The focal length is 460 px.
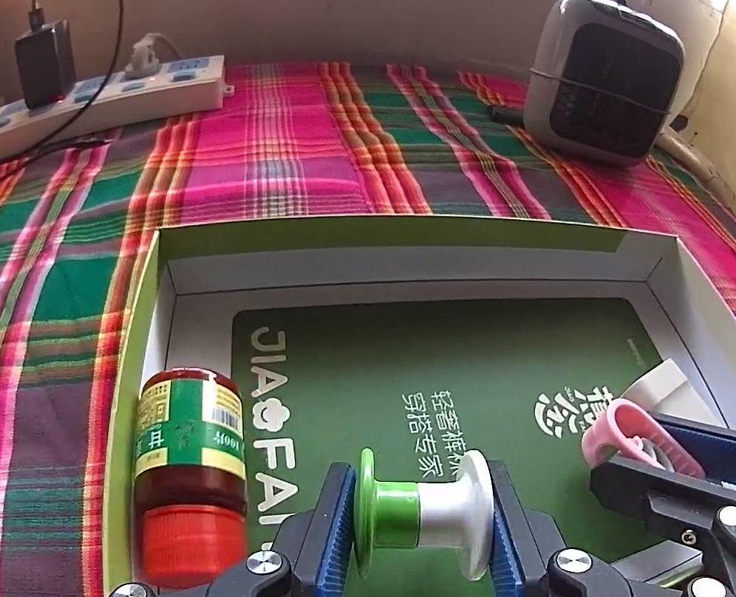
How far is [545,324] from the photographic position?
18.7 cm

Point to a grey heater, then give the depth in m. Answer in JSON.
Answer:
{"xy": [602, 77], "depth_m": 0.275}

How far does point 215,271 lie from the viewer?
0.563ft

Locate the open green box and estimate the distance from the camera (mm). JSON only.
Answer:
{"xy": [414, 236], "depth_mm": 177}

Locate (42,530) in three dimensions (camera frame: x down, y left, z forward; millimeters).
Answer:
(70, 110, 106)

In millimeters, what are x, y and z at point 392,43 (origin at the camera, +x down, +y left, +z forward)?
(-280, -19, 440)

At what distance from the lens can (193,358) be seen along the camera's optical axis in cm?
15.7

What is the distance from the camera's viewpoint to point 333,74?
1.290 ft

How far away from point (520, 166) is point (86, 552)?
1.042 ft

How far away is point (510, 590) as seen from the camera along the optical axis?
6.8cm

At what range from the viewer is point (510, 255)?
190mm

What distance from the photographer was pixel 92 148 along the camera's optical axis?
270 millimetres

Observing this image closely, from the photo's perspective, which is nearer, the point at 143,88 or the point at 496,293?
the point at 496,293

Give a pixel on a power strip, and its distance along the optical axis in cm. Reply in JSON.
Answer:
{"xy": [139, 102], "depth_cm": 29.0}

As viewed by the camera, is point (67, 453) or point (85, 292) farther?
point (85, 292)

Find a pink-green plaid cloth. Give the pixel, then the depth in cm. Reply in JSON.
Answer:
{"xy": [282, 145], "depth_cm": 27.7}

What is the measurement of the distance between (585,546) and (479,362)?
80mm

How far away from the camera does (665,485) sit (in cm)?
10.1

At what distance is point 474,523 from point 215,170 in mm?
232

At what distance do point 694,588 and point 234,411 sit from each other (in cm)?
11.7

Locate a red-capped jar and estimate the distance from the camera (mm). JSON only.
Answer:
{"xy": [190, 468], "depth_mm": 99}
